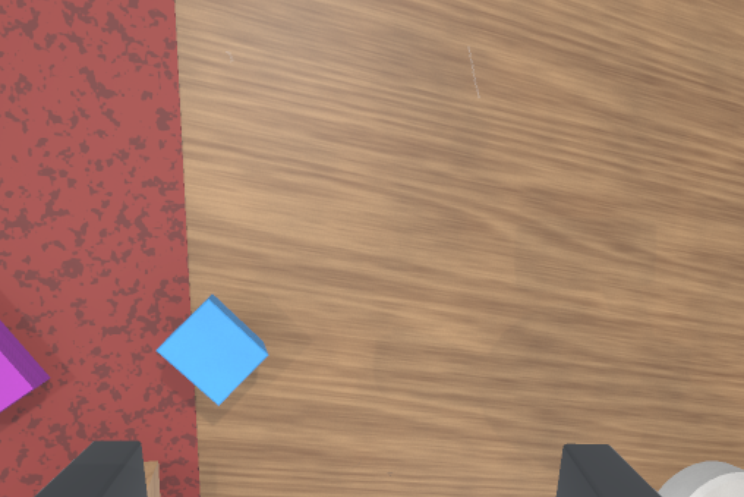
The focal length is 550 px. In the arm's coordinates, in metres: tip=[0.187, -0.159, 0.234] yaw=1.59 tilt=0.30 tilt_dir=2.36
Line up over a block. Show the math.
Block: pixel (214, 349)
Where the gripper would land: (275, 341)
Error right in the image ≈ -0.027 m
Error up in the image ≈ 0.003 m
Image right, in the arm's axes = (cos(yaw), sin(yaw)) = (cos(1.59), sin(1.59)) = (-0.019, 1.000)
Image up, in the arm's axes = (-sin(yaw), cos(yaw)) = (-1.000, -0.019)
Move = error right · image right + error up · image up = -0.027 · (-0.019, 1.000) + 0.003 · (-1.000, -0.019) = (-0.002, -0.027) m
Target = tip + move = (0.187, -0.159) + (-0.002, -0.027) = (0.185, -0.186) m
Distance to move = √((-0.002)² + (-0.027)²) = 0.027 m
Lined up before the move (within 0.02 m)? 0.027 ≥ 0.02, so no
